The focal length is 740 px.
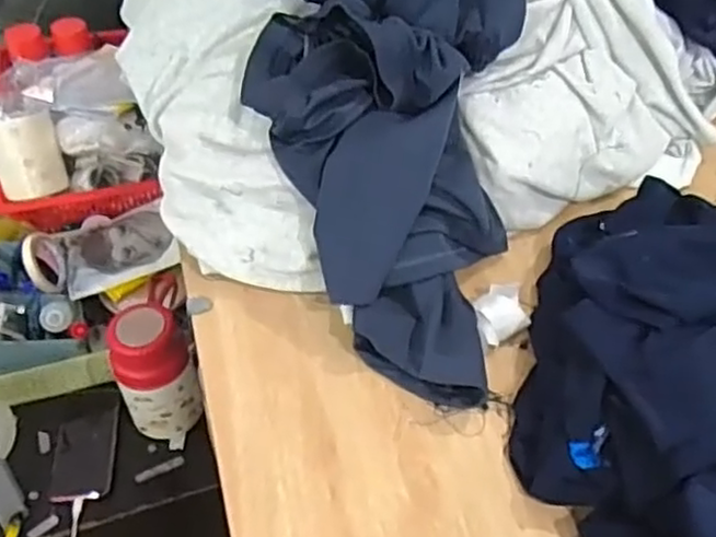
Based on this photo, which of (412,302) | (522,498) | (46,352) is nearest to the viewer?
(522,498)

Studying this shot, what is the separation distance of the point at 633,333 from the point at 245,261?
382 mm

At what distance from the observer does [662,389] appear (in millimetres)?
611

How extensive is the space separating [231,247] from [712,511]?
1.620 feet

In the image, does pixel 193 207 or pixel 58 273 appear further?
pixel 58 273

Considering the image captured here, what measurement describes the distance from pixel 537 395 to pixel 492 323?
0.286 ft

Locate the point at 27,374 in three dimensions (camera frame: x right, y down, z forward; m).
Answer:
(-0.448, 0.144, 1.027)

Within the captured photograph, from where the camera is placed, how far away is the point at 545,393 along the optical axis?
677 mm

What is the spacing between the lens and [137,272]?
1092 mm

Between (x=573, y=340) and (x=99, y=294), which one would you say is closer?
(x=573, y=340)

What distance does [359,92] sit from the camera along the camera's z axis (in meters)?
0.800

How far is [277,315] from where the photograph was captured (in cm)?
76.3

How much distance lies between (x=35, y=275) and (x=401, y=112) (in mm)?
623

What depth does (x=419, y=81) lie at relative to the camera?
78.3cm

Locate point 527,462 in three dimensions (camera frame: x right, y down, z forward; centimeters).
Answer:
(14.8, 17.0, 65.2)

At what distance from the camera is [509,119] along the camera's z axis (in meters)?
0.832

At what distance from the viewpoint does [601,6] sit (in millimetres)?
871

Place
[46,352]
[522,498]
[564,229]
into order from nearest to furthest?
[522,498] → [564,229] → [46,352]

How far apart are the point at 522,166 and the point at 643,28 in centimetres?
24.4

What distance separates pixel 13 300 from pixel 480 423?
0.697m

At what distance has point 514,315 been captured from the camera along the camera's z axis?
0.750 meters

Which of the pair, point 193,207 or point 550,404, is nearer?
point 550,404

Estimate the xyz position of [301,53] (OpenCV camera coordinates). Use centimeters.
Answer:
(-6.2, -23.7, 81.0)
